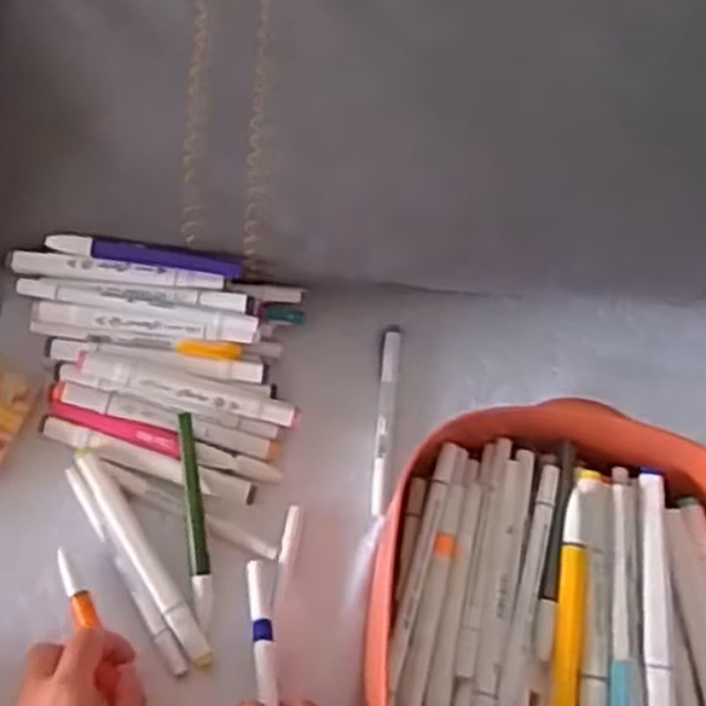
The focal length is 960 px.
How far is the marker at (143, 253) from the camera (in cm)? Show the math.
Edge pixels: (44, 239), (243, 268)
True size across the line of sight ≈ 13.5 cm
Size in the image = √((243 − 44)² + (268 − 239)²) = 201 px
Depth = focal length × true size / size in the image = 960 × 13.5 / 201 = 64.5 cm
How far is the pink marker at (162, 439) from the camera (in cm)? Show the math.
Edge pixels: (51, 406), (278, 477)
True size across the line of sight ≈ 15.7 cm
Size in the image = √((278 − 51)² + (477 − 406)²) = 238 px
Depth = focal length × true size / size in the image = 960 × 15.7 / 238 = 63.3 cm
